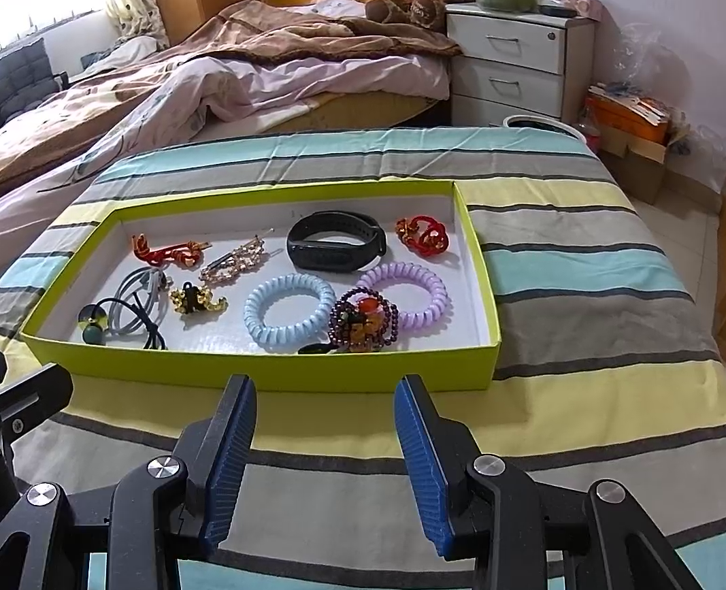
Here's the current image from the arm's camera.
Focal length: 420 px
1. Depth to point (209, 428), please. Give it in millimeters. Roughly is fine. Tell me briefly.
89 millimeters.
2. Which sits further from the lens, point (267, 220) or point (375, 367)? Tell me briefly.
point (267, 220)
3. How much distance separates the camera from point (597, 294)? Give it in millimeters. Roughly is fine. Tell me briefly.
235 millimeters or so.
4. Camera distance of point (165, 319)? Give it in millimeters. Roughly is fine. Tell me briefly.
247 millimeters.
